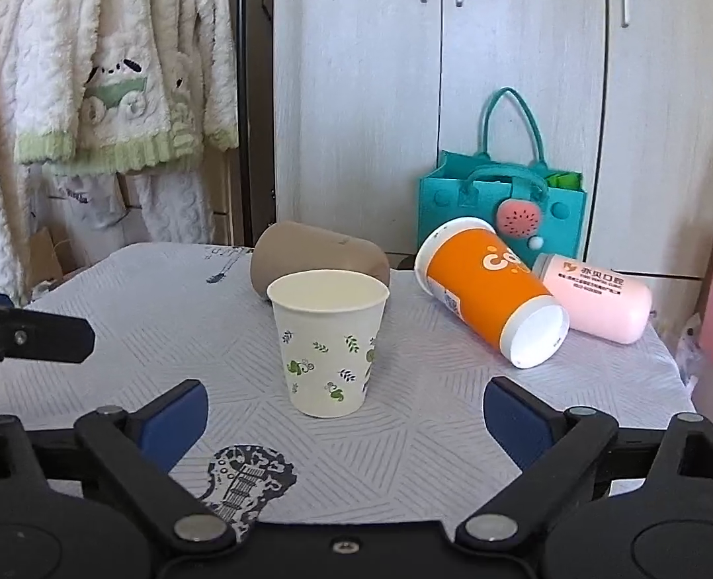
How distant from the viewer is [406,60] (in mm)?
917

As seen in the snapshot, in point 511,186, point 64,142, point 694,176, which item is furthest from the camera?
point 694,176

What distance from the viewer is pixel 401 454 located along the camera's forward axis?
282 mm

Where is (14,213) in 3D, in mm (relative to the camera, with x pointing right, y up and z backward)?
(-708, 154, -835)

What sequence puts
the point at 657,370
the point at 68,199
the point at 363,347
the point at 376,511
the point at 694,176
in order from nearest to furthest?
1. the point at 376,511
2. the point at 363,347
3. the point at 657,370
4. the point at 694,176
5. the point at 68,199

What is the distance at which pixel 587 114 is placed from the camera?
900mm

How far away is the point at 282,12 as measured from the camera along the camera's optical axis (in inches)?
35.76

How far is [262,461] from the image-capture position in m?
0.27

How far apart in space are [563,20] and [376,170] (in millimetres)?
518

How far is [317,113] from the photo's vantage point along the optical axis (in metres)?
0.99

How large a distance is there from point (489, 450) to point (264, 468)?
13.5 cm

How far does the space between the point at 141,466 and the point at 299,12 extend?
1.03 metres

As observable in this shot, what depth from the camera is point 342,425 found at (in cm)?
30.4

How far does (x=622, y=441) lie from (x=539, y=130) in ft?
3.20

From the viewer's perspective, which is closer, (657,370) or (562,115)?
(657,370)

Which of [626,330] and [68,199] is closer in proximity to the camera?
[626,330]

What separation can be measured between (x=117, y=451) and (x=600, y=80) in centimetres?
106.8

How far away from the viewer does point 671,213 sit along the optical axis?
3.126 ft

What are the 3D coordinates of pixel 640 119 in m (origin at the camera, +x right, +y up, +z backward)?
(0.611, 0.357, -0.882)

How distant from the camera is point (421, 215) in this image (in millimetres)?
862

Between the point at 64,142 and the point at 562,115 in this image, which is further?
the point at 562,115

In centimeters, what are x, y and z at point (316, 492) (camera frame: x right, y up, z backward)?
(-2.1, -11.1, -25.2)

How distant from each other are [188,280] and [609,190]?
2.910 feet
